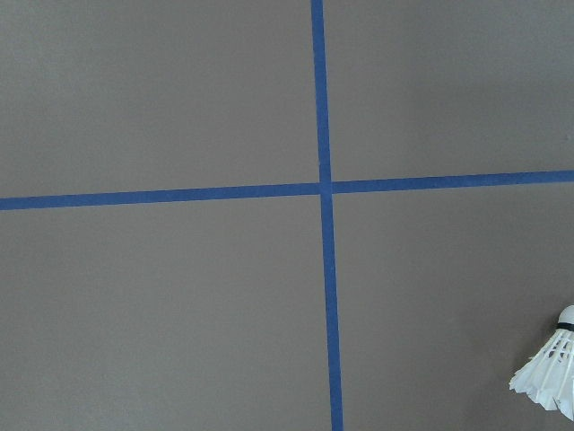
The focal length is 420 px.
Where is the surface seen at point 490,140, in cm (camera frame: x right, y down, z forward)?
(17.3, -7.0, 35.9)

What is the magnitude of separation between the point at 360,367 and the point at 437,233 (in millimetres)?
133

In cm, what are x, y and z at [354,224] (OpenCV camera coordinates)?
(5.8, 0.2, 36.1)

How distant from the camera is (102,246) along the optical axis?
36.3cm

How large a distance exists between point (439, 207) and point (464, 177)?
0.033 m

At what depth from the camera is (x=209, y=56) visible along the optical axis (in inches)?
14.12

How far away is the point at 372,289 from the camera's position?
0.363 metres

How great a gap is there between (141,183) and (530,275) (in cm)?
34.2

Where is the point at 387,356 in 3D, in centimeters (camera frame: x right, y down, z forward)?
(8.7, 11.4, 36.4)

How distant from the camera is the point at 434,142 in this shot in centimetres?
35.9

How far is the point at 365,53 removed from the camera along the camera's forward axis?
1.174ft

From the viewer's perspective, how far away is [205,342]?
1.195 feet

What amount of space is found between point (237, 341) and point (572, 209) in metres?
0.309

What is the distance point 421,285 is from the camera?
1.188 ft

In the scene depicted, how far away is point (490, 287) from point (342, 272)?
0.128 meters

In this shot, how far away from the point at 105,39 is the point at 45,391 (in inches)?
12.08

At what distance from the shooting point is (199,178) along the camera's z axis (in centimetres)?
36.1

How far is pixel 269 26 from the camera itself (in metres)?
0.358
